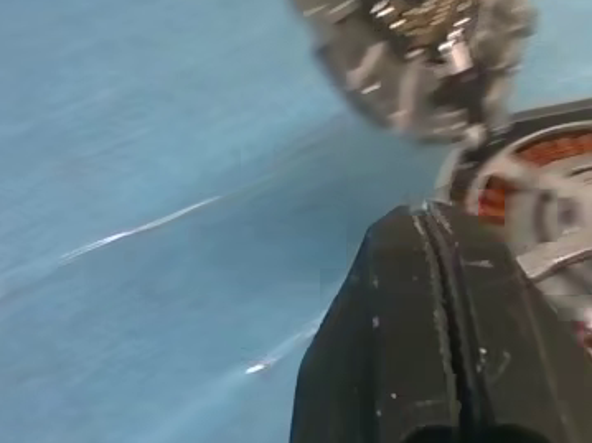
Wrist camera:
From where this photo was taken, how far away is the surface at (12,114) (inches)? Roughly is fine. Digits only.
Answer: 10
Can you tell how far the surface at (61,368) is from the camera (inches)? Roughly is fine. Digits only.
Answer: 7
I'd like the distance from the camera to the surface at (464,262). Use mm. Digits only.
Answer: 79
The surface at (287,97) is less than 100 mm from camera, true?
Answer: nope
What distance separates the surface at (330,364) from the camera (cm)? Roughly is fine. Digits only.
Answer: 7
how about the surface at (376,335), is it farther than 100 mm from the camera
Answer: nope
